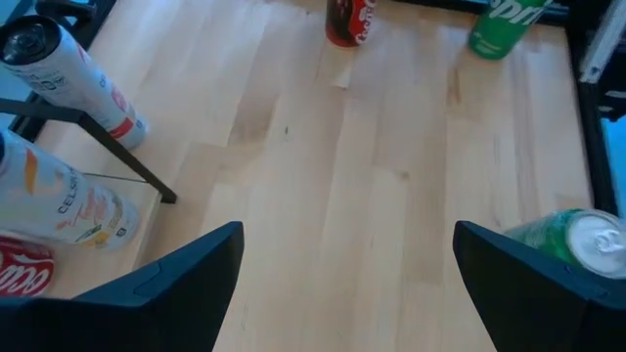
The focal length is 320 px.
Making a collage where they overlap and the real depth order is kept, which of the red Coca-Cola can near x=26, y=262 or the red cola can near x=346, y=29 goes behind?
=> the red cola can
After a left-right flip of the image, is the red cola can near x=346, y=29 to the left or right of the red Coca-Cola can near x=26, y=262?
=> left
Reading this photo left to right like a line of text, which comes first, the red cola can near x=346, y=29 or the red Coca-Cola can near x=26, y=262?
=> the red Coca-Cola can
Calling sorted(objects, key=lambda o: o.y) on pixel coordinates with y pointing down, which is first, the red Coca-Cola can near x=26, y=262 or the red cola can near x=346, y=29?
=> the red cola can
